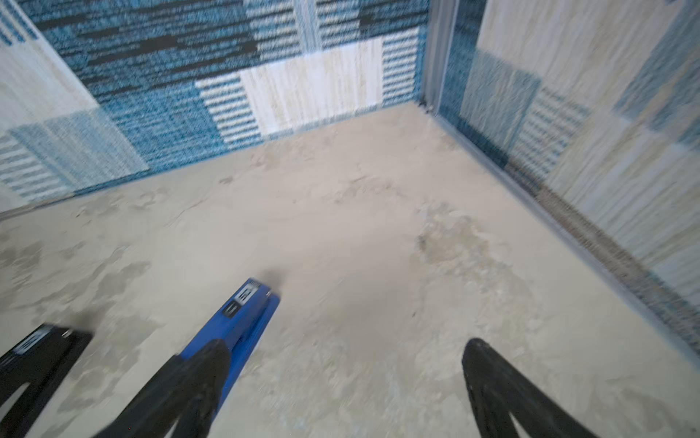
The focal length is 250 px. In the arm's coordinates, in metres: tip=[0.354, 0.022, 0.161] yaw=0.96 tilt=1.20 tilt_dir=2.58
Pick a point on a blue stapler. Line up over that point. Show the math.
Blue stapler: pixel (245, 314)
Going straight down, the gripper lands at: (364, 406)
Error right in the picture ~ -0.103 m
Error up in the picture ~ 0.061 m
Picture right, in the arm's axes = (cos(yaw), sin(yaw)) = (cos(0.96), sin(0.96)) = (0.574, 0.819)
Picture up, in the arm's axes = (-sin(yaw), cos(yaw)) = (-0.819, 0.574)
Move = error right * picture right + error up * picture up = -0.103 * (0.574, 0.819) + 0.061 * (-0.819, 0.574) = (-0.109, -0.049) m
Goal = tip + move = (0.354, 0.022) + (-0.109, -0.049) = (0.245, -0.027) m
Distance to move = sqrt((-0.109)**2 + (-0.049)**2) = 0.120 m
Lined up before moving (within 0.02 m)? 0.120 >= 0.02, so no
